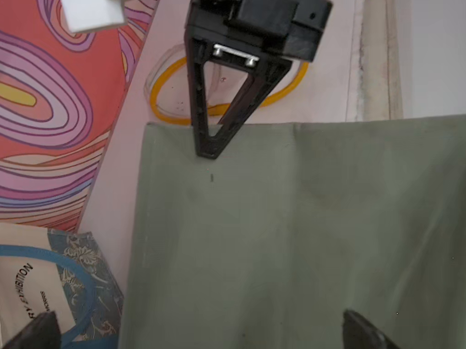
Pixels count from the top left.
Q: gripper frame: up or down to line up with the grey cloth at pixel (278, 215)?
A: To aim directly at the grey cloth at pixel (278, 215), the end effector must shift, in its own frame, down.
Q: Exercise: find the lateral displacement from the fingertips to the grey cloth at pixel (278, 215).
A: Relative to the jaws, the side-to-side position of the grey cloth at pixel (278, 215) is 0.056 meters to the right.
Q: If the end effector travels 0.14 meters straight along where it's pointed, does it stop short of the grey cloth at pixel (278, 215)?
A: no
